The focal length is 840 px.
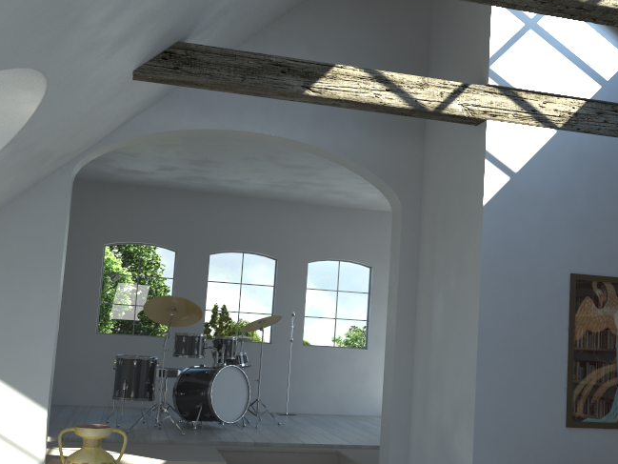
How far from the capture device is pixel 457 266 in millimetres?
6014

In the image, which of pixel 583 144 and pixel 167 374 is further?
pixel 167 374

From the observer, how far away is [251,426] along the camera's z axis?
380 inches

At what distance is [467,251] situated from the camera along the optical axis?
19.3 ft

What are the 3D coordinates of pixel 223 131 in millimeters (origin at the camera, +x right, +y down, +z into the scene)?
(-669, -792, 6697)

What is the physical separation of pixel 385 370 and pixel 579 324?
5.93 ft

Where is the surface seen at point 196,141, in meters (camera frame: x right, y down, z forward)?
(-1.13, -0.91, 8.65)

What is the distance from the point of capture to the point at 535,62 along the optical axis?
5.86 metres

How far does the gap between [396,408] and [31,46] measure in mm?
4109

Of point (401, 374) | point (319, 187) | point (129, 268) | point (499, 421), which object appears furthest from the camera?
point (129, 268)

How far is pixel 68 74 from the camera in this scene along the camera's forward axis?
14.8ft

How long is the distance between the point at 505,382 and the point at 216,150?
4523mm

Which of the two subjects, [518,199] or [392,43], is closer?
[518,199]

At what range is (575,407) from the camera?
5631mm

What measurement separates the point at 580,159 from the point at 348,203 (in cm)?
610

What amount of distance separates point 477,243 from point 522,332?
2.21 feet

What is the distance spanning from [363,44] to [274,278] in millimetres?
5499

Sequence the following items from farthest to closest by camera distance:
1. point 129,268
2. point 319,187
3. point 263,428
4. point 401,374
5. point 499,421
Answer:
1. point 129,268
2. point 319,187
3. point 263,428
4. point 401,374
5. point 499,421

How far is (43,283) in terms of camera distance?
20.5 feet

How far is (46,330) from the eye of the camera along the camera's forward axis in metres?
6.21

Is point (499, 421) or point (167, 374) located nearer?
point (499, 421)

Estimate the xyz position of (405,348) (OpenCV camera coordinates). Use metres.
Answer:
(0.78, 0.94, 6.75)

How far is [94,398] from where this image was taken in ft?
36.6
